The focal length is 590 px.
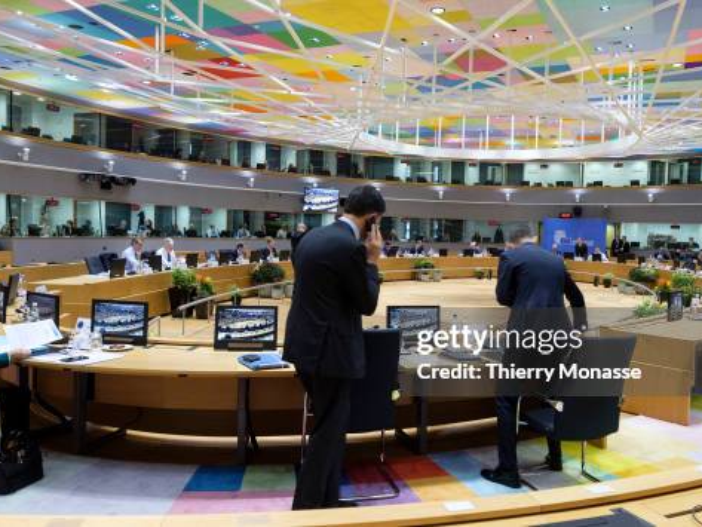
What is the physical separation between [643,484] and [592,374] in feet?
7.75

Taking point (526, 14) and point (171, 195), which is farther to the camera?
point (171, 195)

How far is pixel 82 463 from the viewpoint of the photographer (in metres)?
4.02

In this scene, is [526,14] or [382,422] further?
[526,14]

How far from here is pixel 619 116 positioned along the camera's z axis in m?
16.5

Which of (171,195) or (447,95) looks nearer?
(447,95)

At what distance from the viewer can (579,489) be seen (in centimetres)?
164

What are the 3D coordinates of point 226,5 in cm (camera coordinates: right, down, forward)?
(-203, -420, 947)

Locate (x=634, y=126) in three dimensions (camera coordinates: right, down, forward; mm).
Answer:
(7175, -3468, 15390)

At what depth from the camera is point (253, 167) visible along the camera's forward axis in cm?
2218

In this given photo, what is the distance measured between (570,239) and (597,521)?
26382 mm

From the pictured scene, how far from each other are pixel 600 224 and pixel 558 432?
2426 centimetres

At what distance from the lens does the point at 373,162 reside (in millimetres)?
26772

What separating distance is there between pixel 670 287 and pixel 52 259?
14.3m

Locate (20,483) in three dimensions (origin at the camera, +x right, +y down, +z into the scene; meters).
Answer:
(-2.05, 1.36, 3.53)

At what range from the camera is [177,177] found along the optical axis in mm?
19263

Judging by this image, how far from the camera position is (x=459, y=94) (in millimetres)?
14304

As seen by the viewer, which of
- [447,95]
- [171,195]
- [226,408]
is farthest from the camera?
[171,195]

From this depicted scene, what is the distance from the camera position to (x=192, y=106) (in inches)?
666

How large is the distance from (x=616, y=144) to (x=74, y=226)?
18218 millimetres

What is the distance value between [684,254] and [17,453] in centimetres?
2363

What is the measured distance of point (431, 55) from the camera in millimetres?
12775

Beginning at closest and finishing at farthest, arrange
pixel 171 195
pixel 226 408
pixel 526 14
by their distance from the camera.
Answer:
pixel 226 408 → pixel 526 14 → pixel 171 195
